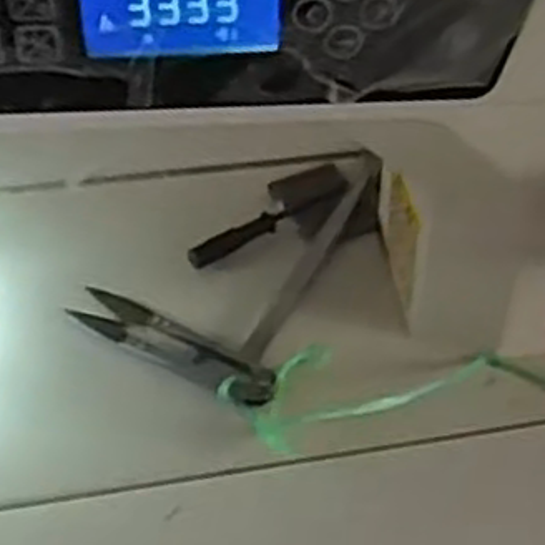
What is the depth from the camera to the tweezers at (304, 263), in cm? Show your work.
Edges: (378, 159), (247, 362)
Real size across the line of sight ≈ 11.0 cm
Size in the image = √((378 − 247)² + (362 − 159)²) = 242 px
Focal length ≈ 1140 px
Distance from the camera = focal length × real size ÷ size in the image = 1140 × 11.0 ÷ 242 = 51.8 cm
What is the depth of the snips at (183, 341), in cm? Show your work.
Edges: (69, 309), (262, 405)
Real size across the line of sight ≈ 9.0 cm
Size in the image = √((262 − 69)² + (405 − 309)²) = 216 px
Distance from the camera = focal length × real size ÷ size in the image = 1140 × 9.0 ÷ 216 = 47.5 cm
